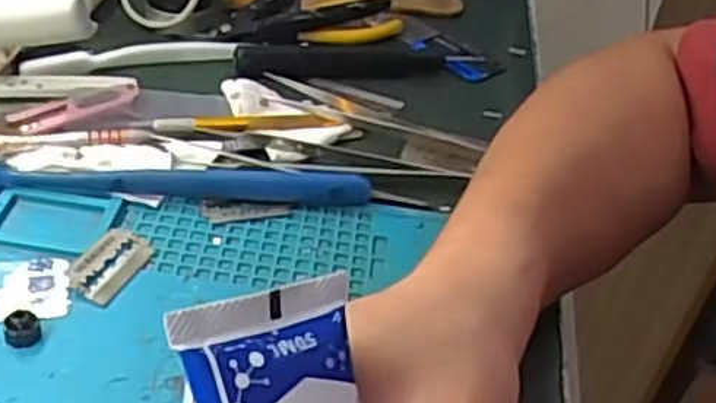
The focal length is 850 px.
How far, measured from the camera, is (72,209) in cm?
36.5

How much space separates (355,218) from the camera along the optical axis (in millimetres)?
387

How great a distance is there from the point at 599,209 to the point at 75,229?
0.22 metres

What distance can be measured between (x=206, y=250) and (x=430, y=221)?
104mm

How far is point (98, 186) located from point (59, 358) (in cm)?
9.5

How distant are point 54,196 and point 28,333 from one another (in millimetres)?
84

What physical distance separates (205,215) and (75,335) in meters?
0.09

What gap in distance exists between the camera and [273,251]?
36.3 centimetres

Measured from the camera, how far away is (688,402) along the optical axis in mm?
1094

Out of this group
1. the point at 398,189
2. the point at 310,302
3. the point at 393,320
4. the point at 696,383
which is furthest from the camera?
the point at 696,383

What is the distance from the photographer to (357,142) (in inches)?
17.44

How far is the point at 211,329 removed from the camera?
0.588ft

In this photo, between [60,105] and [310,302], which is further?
[60,105]

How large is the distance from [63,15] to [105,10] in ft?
0.51

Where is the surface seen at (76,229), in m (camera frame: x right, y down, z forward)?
(-0.123, 0.012, 0.361)

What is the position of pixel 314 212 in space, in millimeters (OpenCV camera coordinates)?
(-20, 5, 387)

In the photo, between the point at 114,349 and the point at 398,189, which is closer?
the point at 114,349

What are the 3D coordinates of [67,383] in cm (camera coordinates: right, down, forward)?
(-10.2, 6.4, 29.1)

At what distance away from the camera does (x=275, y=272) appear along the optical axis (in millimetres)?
354

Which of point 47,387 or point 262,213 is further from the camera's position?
point 262,213

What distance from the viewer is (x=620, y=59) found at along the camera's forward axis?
403mm

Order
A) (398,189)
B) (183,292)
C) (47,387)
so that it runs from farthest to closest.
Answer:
(398,189)
(183,292)
(47,387)

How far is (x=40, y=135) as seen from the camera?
15.48 inches
